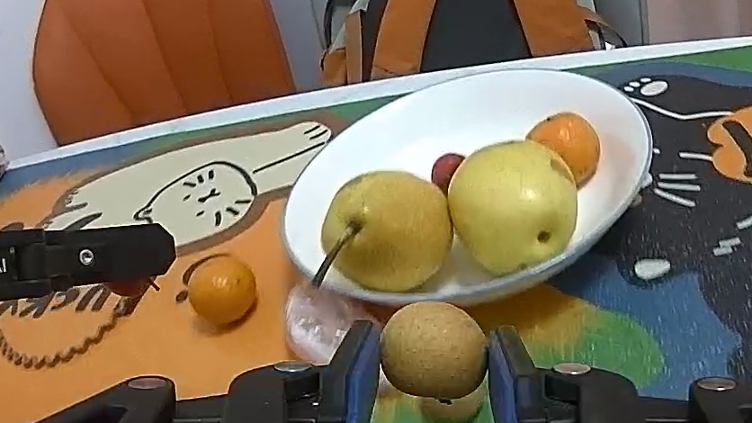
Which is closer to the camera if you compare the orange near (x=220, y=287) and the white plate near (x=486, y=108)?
the orange
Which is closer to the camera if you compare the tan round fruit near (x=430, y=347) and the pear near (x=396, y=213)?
the tan round fruit
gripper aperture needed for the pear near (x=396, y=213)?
roughly 60 millimeters
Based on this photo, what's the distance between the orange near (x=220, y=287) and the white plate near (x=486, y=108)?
roughly 205 millimeters
